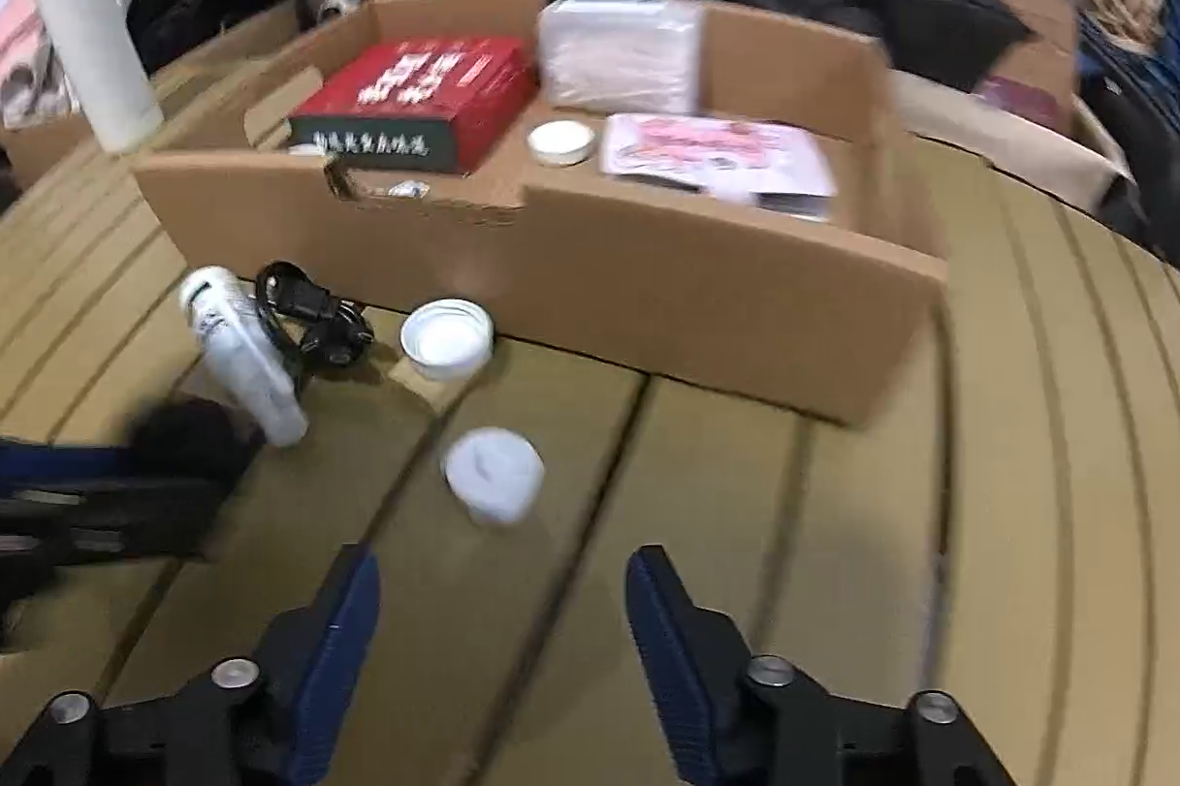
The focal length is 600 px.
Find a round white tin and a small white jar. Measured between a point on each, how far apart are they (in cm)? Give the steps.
Round white tin: pixel (447, 337), depth ≈ 19.1 cm
Small white jar: pixel (494, 473), depth ≈ 17.1 cm
Gap across the image ≈ 4.4 cm
Depth gap = 19.1 − 17.1 = 2.0 cm
Straight-line distance = √(gap across the image² + depth gap²) = √(4.4² + 2.0²) = 4.8 cm
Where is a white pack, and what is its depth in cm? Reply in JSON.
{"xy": [620, 51], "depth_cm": 26.1}
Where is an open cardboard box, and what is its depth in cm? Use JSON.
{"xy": [707, 298], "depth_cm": 16.0}
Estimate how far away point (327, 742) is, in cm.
7.7
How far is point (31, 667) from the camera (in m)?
0.15
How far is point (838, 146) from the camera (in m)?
0.27
